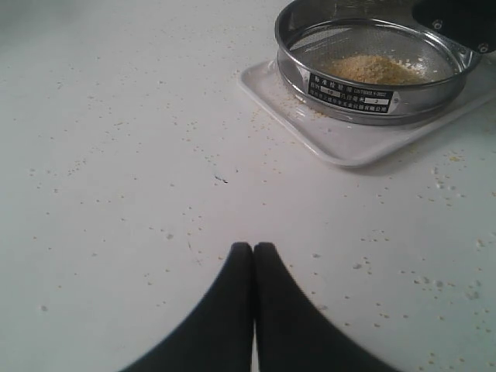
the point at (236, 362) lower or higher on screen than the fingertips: Lower.
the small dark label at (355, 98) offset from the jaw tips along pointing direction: 236 millimetres.
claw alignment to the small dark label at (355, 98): Right: 94 millimetres, then up: 11 millimetres.
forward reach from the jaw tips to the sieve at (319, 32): 389 millimetres.
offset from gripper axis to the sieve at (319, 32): Right: 86 millimetres, then up: 63 millimetres.
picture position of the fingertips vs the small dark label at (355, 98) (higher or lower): Lower.
